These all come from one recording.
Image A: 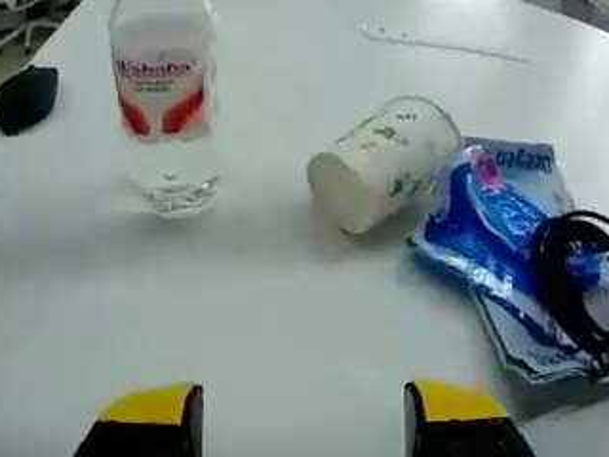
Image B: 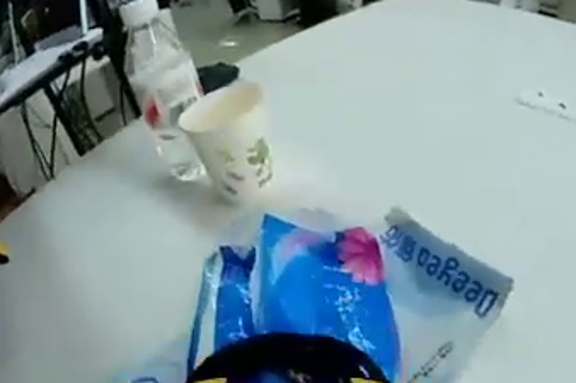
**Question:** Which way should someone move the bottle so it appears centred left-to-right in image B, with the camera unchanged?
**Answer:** right

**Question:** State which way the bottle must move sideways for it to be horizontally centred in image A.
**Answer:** right

